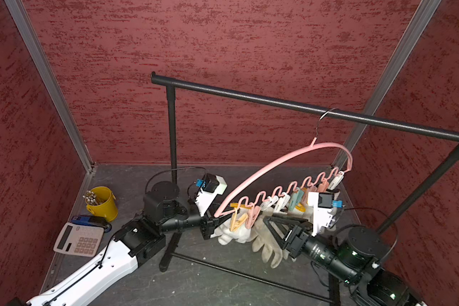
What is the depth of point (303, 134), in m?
1.123
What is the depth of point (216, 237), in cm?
74.6
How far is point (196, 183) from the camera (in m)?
0.536
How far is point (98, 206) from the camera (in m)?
0.942
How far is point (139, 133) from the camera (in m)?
1.121
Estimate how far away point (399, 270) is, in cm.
88.2
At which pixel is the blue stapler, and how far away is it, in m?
(99, 222), 0.975 m
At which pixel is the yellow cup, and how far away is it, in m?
(101, 202), 0.948 m
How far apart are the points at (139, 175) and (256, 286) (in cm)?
69.7
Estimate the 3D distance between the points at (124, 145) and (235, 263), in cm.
71.1
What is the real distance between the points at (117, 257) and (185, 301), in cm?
43.7
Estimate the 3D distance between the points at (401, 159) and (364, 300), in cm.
64.5
